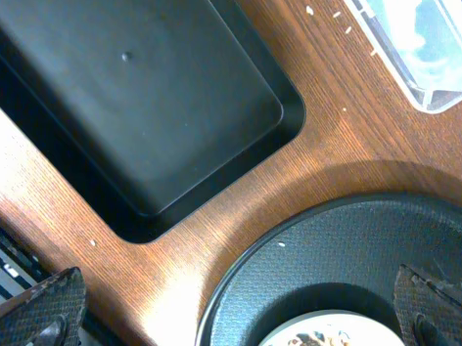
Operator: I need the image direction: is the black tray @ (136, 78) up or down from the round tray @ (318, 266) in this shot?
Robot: up
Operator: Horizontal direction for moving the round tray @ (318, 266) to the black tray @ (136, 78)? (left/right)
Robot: left
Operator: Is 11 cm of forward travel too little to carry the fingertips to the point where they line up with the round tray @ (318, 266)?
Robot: yes
